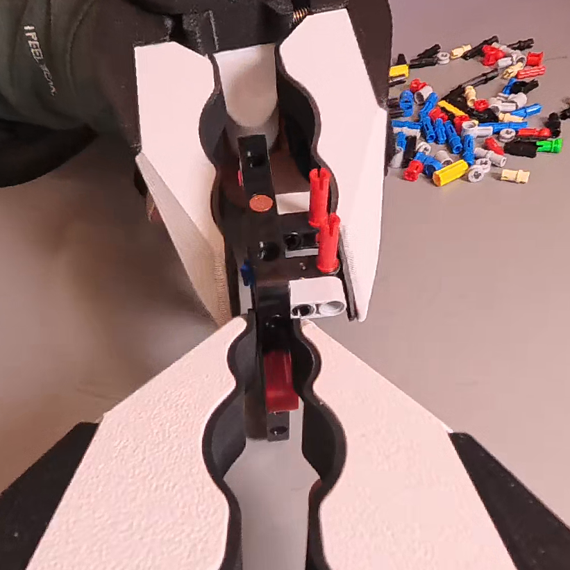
> Give me the depth of pixel (23,479).
A) 0.080 m B) 0.290 m C) 0.552 m D) 0.152 m
A) 0.080 m
> farther from camera: pixel (280,511) or pixel (566,26)?
A) pixel (566,26) B) pixel (280,511)
A) pixel (566,26)
> how far is pixel (516,148) from pixel (280,511) in real life
A) 0.488 m B) 0.217 m C) 0.325 m
B) 0.217 m
> Is it pixel (516,148) or pixel (184,314) that's farther from the camera?
A) pixel (184,314) B) pixel (516,148)
B) pixel (516,148)
> Estimate how far from the lens pixel (70,296) is.
A) 0.271 m B) 0.154 m
A) 0.271 m
> what depth is pixel (85,469) at
A) 0.045 m B) 0.082 m
B) 0.082 m
